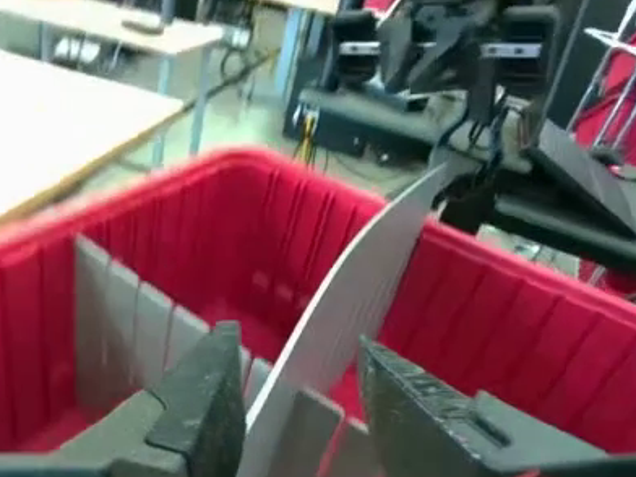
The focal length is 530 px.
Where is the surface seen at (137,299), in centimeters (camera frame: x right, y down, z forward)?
(-12.6, 4.2, 35.1)

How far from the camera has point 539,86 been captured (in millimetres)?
460

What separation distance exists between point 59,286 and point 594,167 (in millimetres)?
1113

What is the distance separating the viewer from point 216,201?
1.702ft

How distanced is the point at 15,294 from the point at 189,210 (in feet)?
0.60

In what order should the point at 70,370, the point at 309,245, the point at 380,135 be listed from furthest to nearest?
1. the point at 380,135
2. the point at 309,245
3. the point at 70,370

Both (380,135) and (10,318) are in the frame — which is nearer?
(10,318)

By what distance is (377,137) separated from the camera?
105.6 centimetres

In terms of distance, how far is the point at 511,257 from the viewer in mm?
469

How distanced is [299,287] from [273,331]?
0.07 m

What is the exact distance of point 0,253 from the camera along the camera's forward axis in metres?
0.32

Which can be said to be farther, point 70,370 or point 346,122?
point 346,122

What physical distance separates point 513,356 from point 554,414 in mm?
60

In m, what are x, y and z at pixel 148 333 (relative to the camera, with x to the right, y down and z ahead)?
(-0.120, 0.067, 0.357)

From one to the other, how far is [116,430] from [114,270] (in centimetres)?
31.5

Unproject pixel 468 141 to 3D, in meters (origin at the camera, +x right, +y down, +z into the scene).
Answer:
(0.205, -0.134, 0.768)

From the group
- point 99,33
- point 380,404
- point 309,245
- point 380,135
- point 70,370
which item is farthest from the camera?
point 99,33

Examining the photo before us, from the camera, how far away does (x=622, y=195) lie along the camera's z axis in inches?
44.67

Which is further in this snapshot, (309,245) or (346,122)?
(346,122)

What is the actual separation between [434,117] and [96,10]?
206.6cm

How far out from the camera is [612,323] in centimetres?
44.2

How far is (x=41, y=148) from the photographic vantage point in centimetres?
79.7

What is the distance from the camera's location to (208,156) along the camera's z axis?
19.65 inches
